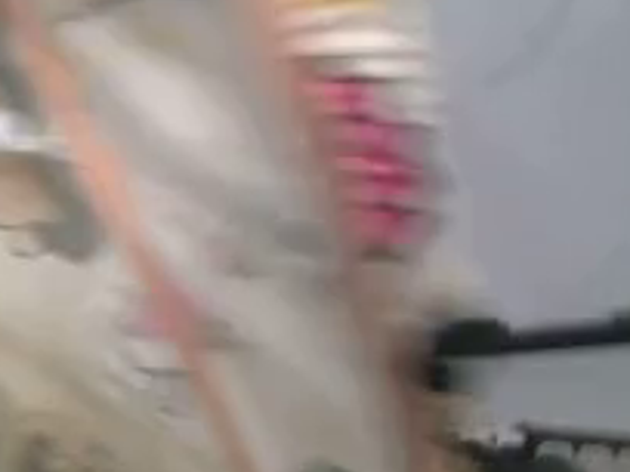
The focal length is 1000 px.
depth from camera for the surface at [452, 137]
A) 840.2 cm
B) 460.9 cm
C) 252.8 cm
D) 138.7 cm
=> D
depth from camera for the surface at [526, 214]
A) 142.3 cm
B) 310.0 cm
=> A
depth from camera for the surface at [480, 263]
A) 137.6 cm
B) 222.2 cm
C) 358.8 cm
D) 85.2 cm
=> A
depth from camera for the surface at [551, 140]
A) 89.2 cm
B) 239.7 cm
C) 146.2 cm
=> C
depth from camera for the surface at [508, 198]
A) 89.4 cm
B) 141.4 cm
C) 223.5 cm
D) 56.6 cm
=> B
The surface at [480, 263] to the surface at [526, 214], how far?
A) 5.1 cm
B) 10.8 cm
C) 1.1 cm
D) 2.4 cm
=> B
